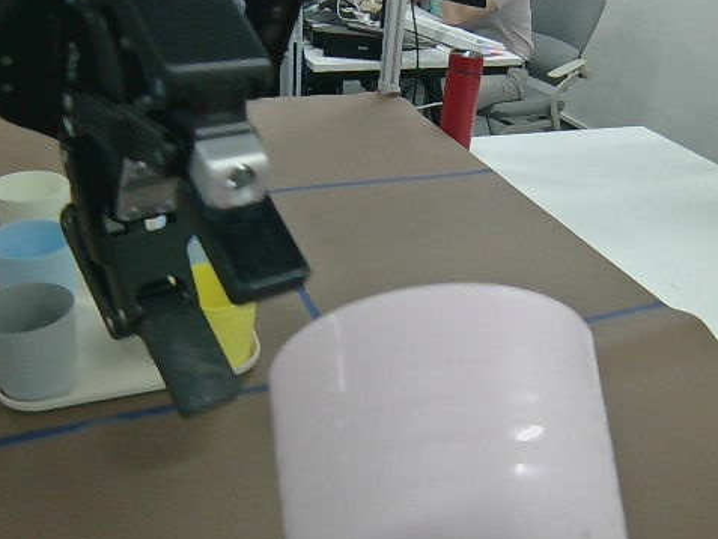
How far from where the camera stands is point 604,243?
45.11 inches

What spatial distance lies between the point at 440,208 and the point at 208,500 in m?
0.572

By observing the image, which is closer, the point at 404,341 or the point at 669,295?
the point at 404,341

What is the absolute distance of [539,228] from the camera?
948 mm

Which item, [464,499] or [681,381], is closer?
[464,499]

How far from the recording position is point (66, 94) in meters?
0.230

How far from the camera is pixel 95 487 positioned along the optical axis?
52.8 cm

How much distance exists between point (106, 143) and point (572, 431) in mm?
165

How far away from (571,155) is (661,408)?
3.118ft

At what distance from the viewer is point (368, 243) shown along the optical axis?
87.9 centimetres

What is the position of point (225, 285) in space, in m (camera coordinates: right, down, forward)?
(-0.040, 0.005, 0.213)

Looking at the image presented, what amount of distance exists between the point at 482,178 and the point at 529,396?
3.269 ft

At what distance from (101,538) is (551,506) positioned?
1.504 feet

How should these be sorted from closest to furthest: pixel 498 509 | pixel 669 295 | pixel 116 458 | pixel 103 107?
pixel 498 509
pixel 103 107
pixel 116 458
pixel 669 295

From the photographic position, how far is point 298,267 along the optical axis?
0.219 meters

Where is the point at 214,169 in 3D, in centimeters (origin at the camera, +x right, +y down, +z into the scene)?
(-3.6, -2.5, 17.9)

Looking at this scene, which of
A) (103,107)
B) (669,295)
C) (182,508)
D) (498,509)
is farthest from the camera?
(669,295)

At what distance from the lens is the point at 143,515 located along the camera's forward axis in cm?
50.9

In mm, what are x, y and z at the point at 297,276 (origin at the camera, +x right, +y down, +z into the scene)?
(-19, 2, 218)

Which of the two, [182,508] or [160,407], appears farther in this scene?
[160,407]

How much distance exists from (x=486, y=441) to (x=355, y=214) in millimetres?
842

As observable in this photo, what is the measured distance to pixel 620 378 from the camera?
26.49 inches

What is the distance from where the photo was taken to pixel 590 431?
122mm
